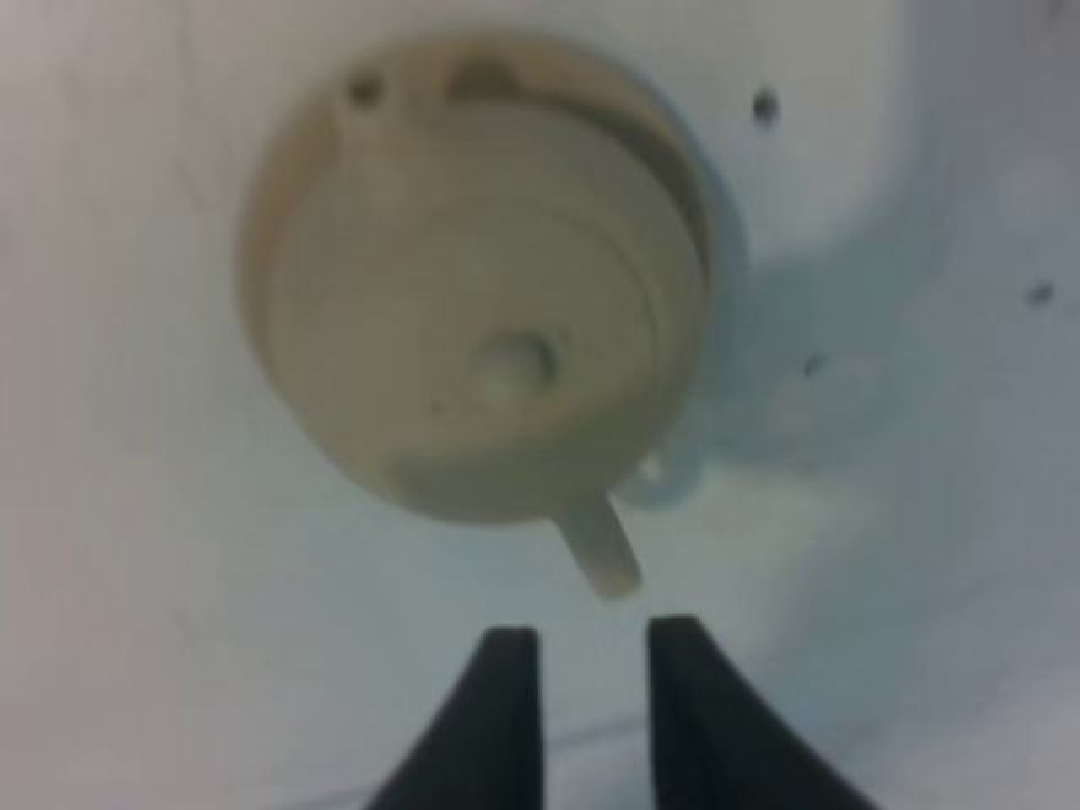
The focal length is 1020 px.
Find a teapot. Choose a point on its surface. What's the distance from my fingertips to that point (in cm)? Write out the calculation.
Where the fingertips would meet: pixel (565, 662), depth ≈ 12.0 cm
Teapot: pixel (481, 321), depth ≈ 18.3 cm
Ahead = object depth - fingertip depth = 18.3 - 12.0 = 6.3 cm
Right of the fingertips ≈ -1.4 cm
Down from the fingertips ≈ -4.5 cm
Total distance = √(ahead² + right² + down²) = √(6.3² + (-1.4)² + (-4.5)²) = 7.9 cm
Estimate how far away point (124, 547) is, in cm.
26.3
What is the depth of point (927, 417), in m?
0.281
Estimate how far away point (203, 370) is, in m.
0.248
